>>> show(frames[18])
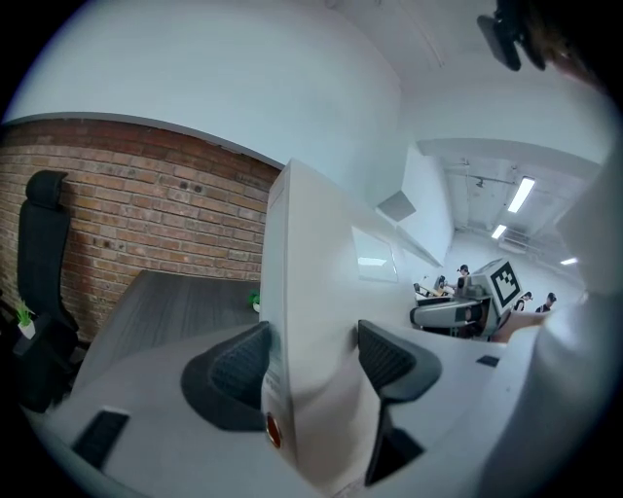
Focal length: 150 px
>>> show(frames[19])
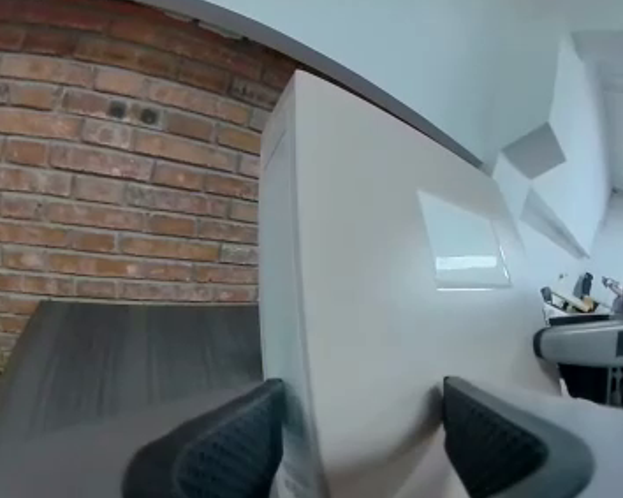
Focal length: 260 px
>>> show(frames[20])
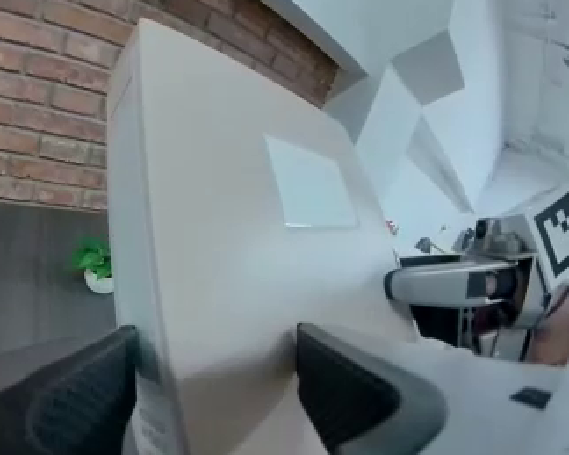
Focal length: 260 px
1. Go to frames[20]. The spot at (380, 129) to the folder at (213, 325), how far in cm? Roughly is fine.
~100 centimetres
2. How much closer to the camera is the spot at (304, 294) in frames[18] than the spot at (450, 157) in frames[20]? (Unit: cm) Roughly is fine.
184 centimetres
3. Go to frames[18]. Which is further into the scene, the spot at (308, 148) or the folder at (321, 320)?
the spot at (308, 148)
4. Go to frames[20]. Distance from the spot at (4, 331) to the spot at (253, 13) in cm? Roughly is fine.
~88 centimetres
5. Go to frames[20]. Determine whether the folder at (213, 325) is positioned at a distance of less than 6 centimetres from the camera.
no
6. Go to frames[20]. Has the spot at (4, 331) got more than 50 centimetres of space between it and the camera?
no
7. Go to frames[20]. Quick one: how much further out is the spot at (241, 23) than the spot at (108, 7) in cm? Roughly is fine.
~23 centimetres
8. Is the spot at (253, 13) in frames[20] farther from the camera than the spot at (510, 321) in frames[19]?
yes
